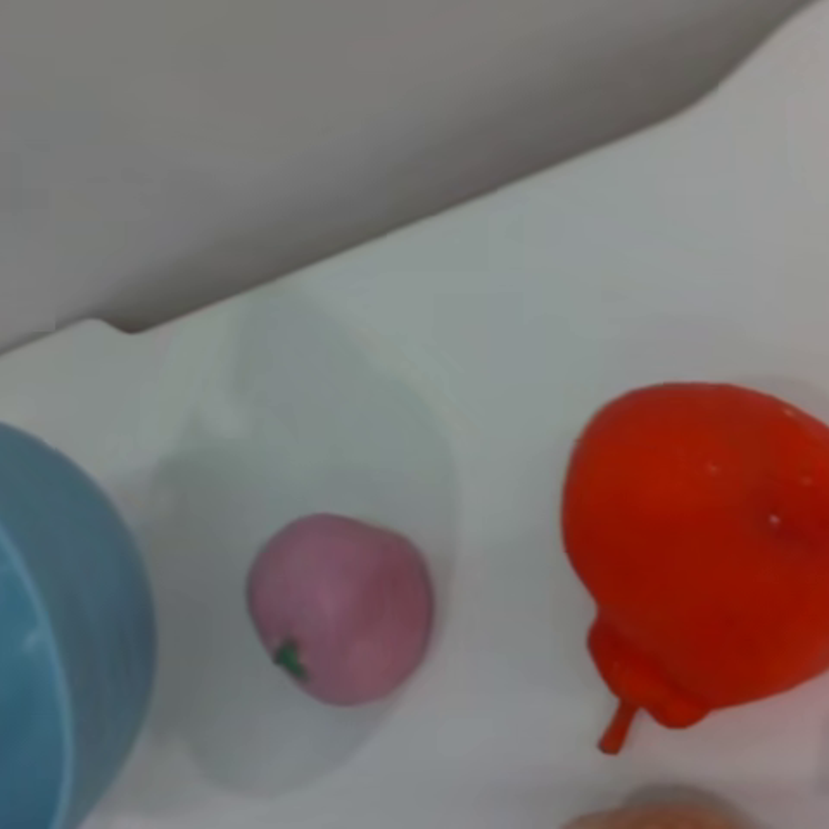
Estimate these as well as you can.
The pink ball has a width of 0.06 m.
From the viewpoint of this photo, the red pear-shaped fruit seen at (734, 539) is 0.23 m away.
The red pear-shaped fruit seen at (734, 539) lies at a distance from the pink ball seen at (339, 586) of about 0.14 m.
